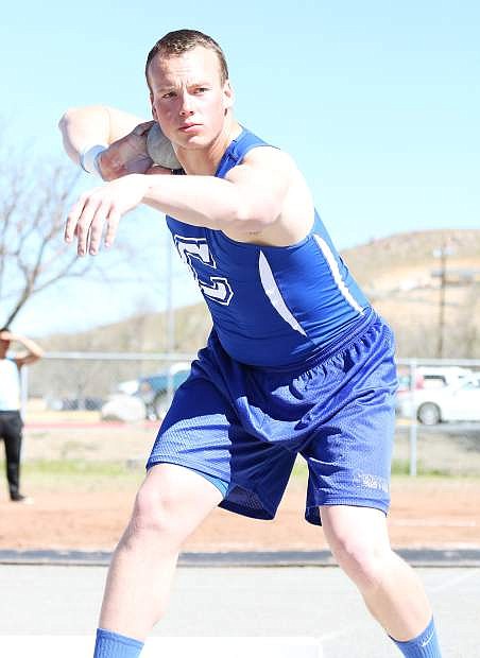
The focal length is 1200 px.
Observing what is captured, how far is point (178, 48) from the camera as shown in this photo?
3289 millimetres

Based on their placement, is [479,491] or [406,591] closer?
[406,591]

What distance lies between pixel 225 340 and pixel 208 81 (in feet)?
2.90

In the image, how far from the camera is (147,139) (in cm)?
377

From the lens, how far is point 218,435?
3740mm

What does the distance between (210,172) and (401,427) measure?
617 inches

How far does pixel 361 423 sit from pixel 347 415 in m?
0.05

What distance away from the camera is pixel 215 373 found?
12.7 feet

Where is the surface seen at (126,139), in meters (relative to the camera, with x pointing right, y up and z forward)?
(-0.36, 0.61, 3.84)

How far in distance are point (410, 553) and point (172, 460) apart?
3.82 metres

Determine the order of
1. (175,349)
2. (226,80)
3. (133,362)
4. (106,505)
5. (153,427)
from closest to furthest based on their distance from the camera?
(226,80)
(106,505)
(153,427)
(133,362)
(175,349)

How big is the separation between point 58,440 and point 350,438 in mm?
15428

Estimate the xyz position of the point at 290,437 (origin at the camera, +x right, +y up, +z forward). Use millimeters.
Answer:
(155, -335, 3697)

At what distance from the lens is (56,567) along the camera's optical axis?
269 inches

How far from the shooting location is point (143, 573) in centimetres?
346

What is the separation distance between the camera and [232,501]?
392cm

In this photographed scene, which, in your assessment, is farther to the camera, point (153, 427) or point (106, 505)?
point (153, 427)

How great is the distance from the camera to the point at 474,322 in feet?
233

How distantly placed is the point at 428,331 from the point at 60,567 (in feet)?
198

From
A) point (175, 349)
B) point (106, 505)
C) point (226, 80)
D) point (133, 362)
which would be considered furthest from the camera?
point (175, 349)

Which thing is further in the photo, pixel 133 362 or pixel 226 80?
pixel 133 362

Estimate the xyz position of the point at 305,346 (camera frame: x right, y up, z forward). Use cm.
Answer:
(20, -5, 372)

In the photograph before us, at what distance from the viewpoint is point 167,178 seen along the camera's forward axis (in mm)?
2951
